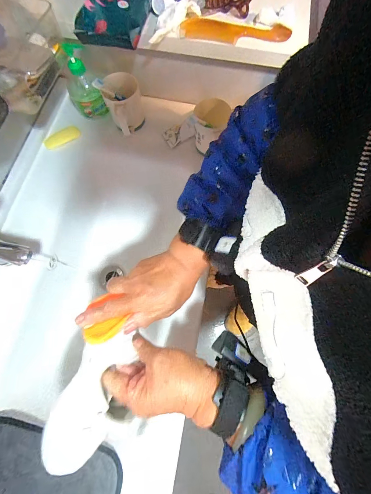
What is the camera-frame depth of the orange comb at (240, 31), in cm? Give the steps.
Edge pixels: (179, 27), (290, 37)
Real size parallel to the image plane ≈ 21.4 cm
Size in pixels = √((290 - 179)² + (37 - 27)²) = 111 px
Focal length ≈ 240 px
Distance from the camera = focal length × real size / size in pixels = 240 × 21.4 / 111 = 46.3 cm
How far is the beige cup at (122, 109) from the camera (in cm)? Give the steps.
Edge pixels: (112, 73), (134, 132)
Real size parallel to the image plane ≈ 14.6 cm
Size in pixels = √((134 - 112)² + (132 - 73)²) = 63 px
Distance from the camera = focal length × real size / size in pixels = 240 × 14.6 / 63 = 55.6 cm
